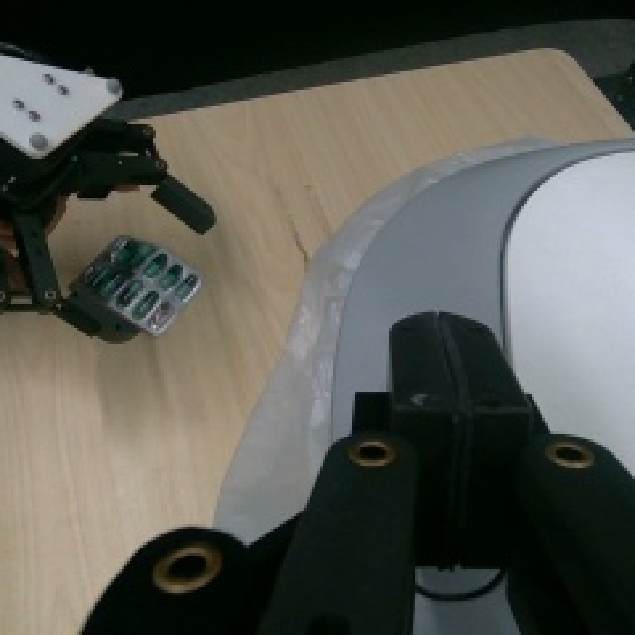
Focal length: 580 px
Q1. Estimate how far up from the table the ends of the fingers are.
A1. 10.2 inches

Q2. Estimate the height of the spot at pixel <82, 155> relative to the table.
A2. 4.5 inches

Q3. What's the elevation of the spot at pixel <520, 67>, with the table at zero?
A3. 0.0 inches

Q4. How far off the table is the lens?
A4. 14.0 inches

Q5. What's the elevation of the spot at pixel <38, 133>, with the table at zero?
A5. 6.7 inches

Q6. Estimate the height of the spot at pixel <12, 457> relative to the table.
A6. 0.0 inches

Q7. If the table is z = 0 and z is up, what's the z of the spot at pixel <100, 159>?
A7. 4.2 inches

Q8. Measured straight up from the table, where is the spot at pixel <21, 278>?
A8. 3.7 inches

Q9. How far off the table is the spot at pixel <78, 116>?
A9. 6.5 inches

